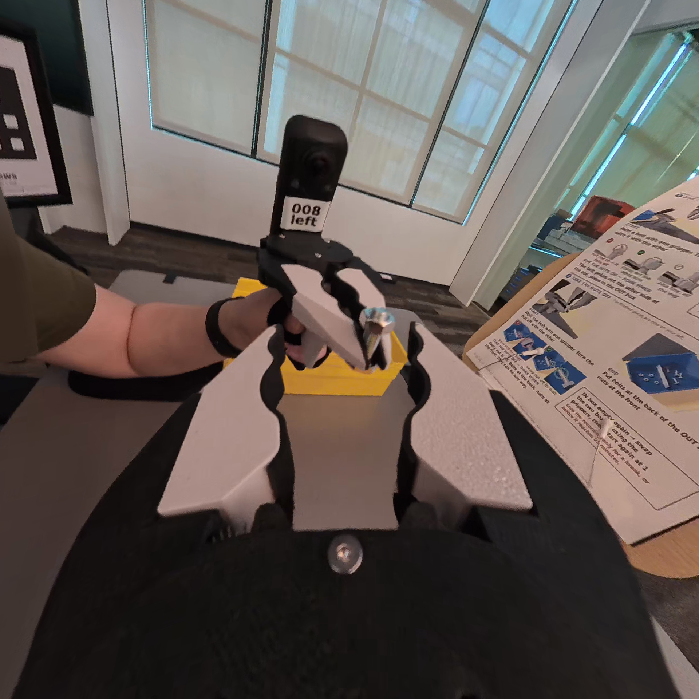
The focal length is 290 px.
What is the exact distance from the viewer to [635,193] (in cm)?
371.3

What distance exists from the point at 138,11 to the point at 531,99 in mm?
3079

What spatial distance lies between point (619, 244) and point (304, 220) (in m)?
0.407

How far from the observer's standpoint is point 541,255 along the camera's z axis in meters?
3.689

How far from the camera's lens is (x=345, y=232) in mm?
2966

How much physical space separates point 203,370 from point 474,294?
3389 millimetres

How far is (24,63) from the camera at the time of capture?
1.809 ft

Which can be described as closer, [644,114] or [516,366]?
[516,366]

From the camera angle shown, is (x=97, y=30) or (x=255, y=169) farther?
(x=255, y=169)

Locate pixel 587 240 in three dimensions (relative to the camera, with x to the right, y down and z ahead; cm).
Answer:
(238.7, -109.4, 294.2)

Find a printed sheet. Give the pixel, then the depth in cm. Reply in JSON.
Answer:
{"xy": [590, 363], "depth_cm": 35.6}

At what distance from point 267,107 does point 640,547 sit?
3.003 m

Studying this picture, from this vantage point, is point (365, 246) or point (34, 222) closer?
point (34, 222)

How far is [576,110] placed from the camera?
2.479m

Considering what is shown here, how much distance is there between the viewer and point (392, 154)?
2705 millimetres

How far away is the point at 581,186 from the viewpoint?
3442 mm

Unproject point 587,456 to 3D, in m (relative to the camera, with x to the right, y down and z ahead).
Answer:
(0.262, 0.118, 0.323)

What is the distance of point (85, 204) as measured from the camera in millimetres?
2076
